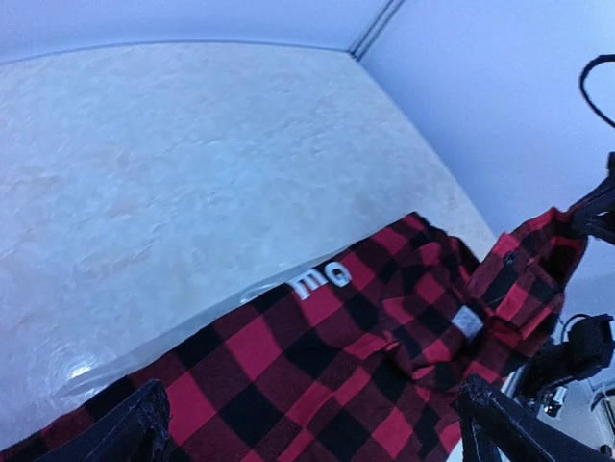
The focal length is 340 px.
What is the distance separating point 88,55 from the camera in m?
0.350

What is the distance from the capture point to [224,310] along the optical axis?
28.5 cm

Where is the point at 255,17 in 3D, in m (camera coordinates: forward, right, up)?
(0.515, -0.094, 0.377)

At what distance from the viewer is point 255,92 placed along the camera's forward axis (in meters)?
0.464

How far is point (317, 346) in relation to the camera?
0.288 m

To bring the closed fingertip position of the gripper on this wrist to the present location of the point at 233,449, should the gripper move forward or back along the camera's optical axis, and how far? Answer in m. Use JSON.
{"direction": "forward", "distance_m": 0.114}

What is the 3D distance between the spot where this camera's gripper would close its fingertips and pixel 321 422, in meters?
0.197

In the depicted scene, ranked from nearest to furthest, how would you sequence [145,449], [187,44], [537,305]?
1. [145,449]
2. [537,305]
3. [187,44]

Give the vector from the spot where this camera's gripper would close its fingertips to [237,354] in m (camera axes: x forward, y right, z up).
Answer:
(0.155, -0.056, -0.045)

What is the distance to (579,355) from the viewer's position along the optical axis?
0.370 m

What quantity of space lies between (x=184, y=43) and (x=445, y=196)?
510mm

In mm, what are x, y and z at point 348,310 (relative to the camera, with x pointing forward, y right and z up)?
(317, 38, -75)

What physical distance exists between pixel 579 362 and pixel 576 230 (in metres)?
0.312

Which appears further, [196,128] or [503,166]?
[503,166]

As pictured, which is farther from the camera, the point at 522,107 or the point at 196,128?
the point at 522,107

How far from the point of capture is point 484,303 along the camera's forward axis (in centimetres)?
25.9

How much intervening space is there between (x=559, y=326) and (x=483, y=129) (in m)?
0.458

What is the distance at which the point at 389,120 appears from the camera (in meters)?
0.618

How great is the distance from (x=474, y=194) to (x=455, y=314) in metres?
0.381

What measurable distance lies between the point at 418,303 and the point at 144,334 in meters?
0.300

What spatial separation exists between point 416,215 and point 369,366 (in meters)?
0.245

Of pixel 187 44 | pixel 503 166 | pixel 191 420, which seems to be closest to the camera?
pixel 191 420

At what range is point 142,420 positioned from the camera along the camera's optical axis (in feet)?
0.252

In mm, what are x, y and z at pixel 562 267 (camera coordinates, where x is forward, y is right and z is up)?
(245, 228, -32)

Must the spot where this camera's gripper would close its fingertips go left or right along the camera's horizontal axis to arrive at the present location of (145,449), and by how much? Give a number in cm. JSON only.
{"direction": "left", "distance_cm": 5.0}

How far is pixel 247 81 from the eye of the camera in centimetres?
47.1

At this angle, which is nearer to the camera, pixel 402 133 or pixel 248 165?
pixel 248 165
